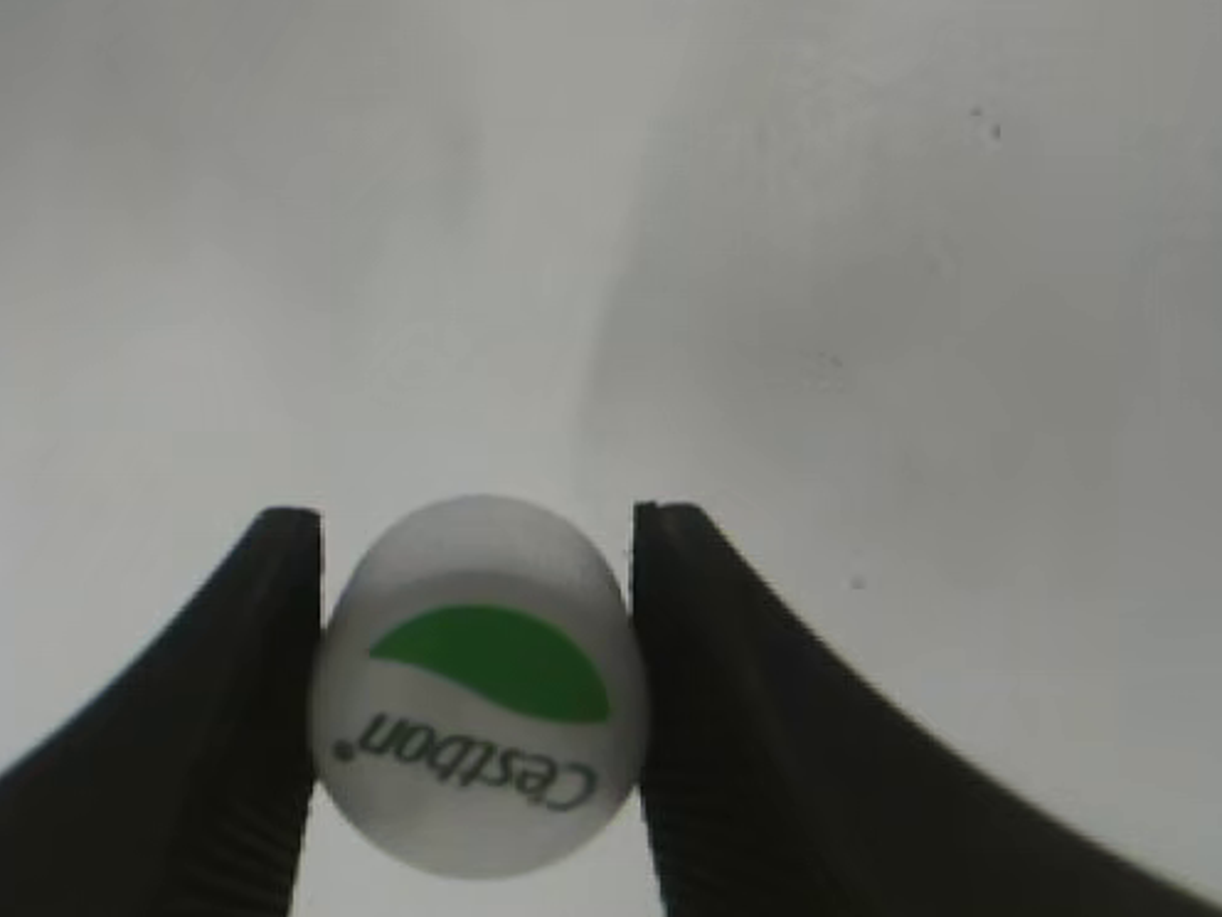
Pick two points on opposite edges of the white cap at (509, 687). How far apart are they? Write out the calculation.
Actual size: about 2.8 cm
Edge pixels: (311, 687), (646, 687)
Apparent size = 646 - 311 = 335 px
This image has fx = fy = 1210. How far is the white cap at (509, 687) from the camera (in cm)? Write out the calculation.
Distance = focal length * actual size / apparent size = 1210 * 2.8 / 335 = 10.1 cm
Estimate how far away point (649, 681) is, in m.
0.105
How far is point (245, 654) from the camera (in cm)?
8.9
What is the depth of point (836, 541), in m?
0.182
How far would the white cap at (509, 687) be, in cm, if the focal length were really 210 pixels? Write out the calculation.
Distance = focal length * actual size / apparent size = 210 * 2.8 / 335 = 1.8 cm
